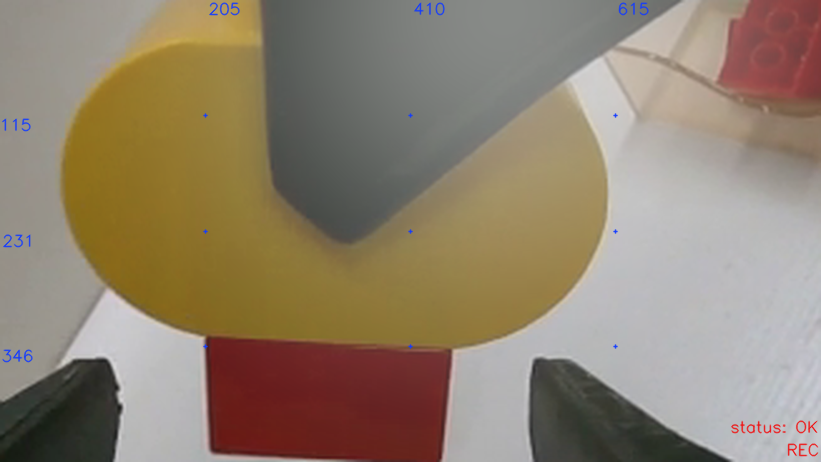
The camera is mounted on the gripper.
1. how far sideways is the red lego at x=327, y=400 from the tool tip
Right 0.2 centimetres
